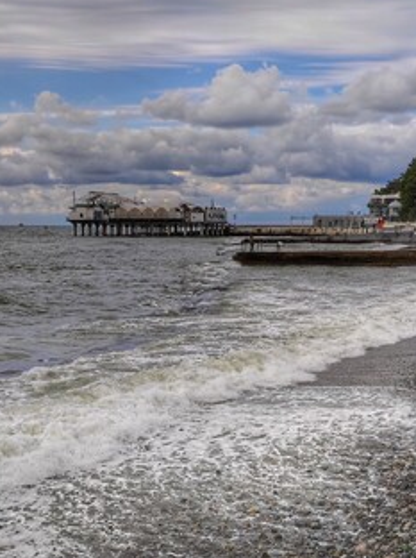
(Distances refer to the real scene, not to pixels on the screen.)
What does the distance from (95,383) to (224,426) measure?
10.8 feet

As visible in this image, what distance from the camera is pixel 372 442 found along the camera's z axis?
8.31 metres

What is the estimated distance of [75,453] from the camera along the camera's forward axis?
26.3 ft

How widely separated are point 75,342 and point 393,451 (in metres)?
11.4

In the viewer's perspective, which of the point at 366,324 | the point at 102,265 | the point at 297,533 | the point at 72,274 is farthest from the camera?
the point at 102,265

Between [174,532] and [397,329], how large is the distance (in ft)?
47.8

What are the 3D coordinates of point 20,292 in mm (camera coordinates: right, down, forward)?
(-8919, 676, 31994)

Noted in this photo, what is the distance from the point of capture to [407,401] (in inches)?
419

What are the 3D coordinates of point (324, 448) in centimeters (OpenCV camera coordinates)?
(142, 207, 814)

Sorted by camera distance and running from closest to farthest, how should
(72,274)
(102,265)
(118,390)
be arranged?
(118,390)
(72,274)
(102,265)

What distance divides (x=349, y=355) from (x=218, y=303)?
13806mm

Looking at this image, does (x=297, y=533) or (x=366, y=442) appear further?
(x=366, y=442)

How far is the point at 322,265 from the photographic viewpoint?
6131 centimetres

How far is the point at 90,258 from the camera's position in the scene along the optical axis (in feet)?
223

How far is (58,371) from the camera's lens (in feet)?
43.5

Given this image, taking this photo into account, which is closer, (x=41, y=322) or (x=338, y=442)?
(x=338, y=442)

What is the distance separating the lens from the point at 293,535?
565 cm

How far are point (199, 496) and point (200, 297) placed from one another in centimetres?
2518

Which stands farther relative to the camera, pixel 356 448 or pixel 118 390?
pixel 118 390

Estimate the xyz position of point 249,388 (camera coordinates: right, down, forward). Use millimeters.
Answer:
(733, 1978, 11977)

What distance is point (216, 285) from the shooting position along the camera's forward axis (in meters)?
39.9

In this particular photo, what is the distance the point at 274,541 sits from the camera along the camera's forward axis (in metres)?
5.57

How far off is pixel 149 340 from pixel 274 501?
1177 cm
